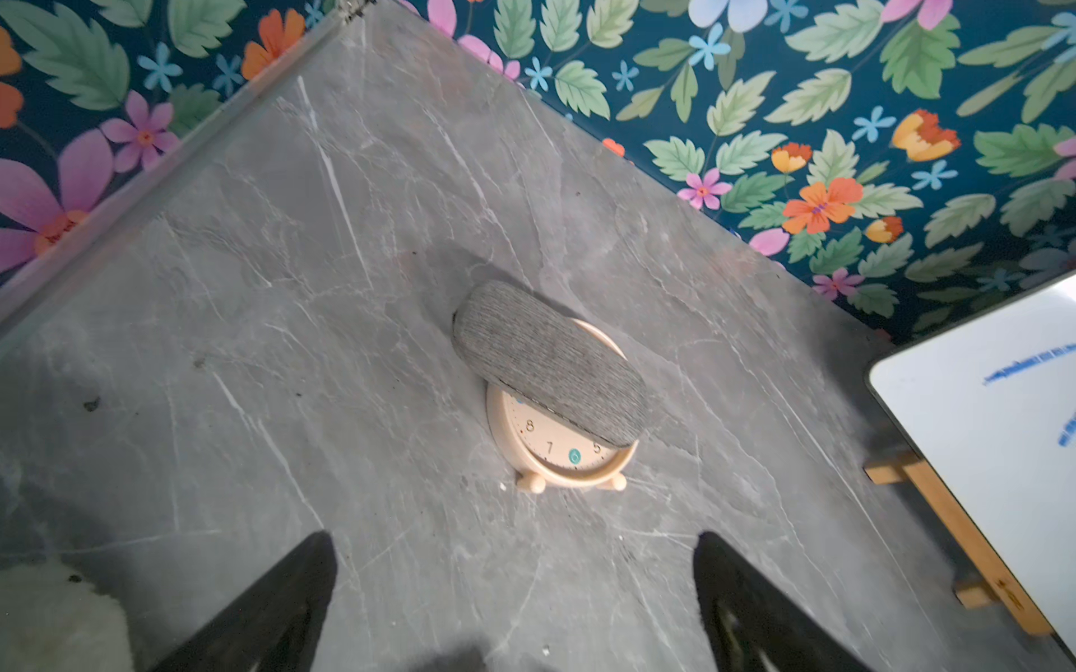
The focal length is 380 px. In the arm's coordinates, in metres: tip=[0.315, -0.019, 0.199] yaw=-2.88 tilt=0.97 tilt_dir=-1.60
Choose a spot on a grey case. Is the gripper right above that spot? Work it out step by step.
Grey case: at (546, 362)
Going straight down, the gripper lands at: (414, 537)
Offset right in the image ≈ 0.062 m
Offset up in the image ≈ 0.096 m
Image right, in the arm's axes = (cos(yaw), sin(yaw)) = (cos(-2.88), sin(-2.88)) = (-0.966, -0.259)
Image up, in the arm's axes = (-sin(yaw), cos(yaw)) = (0.259, -0.966)
Move = offset right * image right + offset up * image up = 0.062 * (-0.966, -0.259) + 0.096 * (0.259, -0.966) = (-0.035, -0.109) m
Goal = tip + move = (0.315, -0.019) + (-0.035, -0.109) = (0.280, -0.128) m
Length of the move = sqrt((-0.035)^2 + (-0.109)^2) = 0.114 m
Lined up (within 0.02 m)? 0.114 >= 0.02, so no
